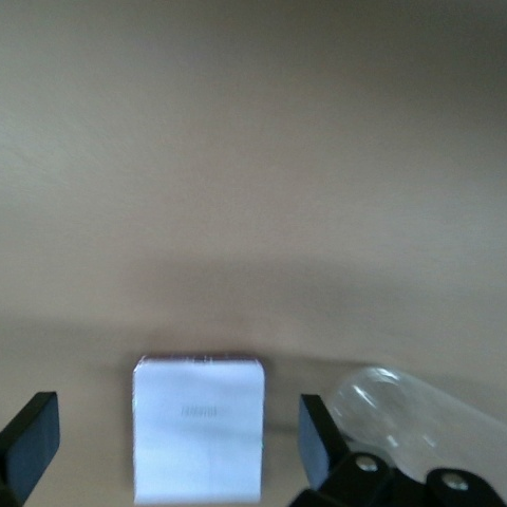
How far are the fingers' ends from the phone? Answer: 8.8 cm.
